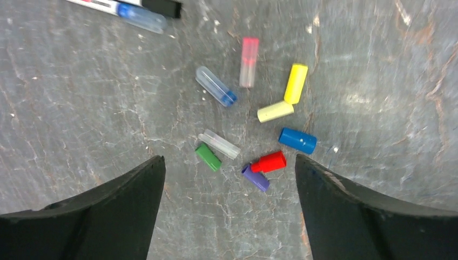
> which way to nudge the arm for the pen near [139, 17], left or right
Left
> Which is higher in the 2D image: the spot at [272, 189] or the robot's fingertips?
The robot's fingertips
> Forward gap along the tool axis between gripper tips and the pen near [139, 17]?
12.2 cm
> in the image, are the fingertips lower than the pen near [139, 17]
Yes
